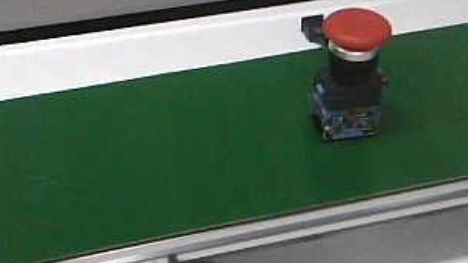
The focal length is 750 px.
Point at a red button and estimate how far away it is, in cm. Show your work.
Location: (360, 29)
Edges: (323, 29), (390, 29)
Size in the image = 390 - 323 = 67 px
Physical size ≈ 3.7 cm
Depth = focal length × physical size / size in the image = 750 × 3.7 / 67 = 41.4 cm
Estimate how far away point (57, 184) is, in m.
0.44
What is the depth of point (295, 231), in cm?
42.0
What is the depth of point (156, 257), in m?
0.41
